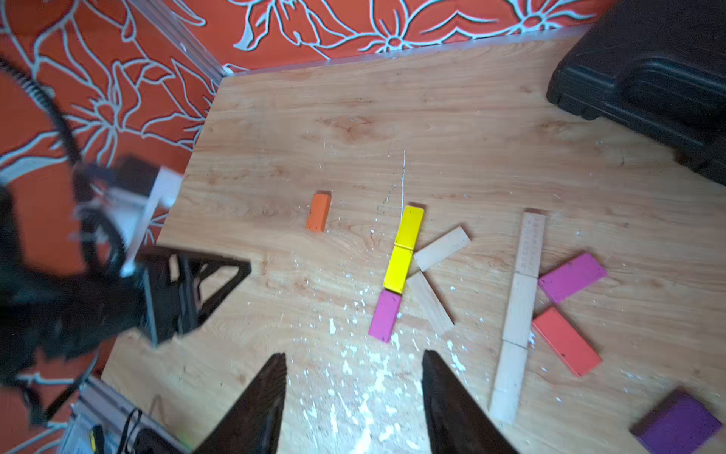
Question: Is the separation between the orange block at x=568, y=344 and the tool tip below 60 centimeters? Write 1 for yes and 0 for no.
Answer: 1

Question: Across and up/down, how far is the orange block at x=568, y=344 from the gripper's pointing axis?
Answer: Right by 22.8 centimeters, down by 14.5 centimeters.

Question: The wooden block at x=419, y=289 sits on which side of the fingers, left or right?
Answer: Right.

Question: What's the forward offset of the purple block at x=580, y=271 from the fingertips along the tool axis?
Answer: 17.4 centimeters.

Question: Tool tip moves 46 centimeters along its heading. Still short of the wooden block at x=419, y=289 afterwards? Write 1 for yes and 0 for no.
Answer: 0

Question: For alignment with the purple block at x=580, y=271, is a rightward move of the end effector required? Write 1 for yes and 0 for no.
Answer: 1

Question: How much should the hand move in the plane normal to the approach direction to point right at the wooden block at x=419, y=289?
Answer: Right by 8.4 centimeters, down by 14.2 centimeters.

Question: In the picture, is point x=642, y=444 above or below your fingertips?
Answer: Below.

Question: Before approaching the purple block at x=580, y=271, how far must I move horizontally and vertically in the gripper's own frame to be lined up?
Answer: Right by 25.4 centimeters, down by 8.9 centimeters.

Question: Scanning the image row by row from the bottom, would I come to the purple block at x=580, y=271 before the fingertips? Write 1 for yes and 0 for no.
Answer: 0.

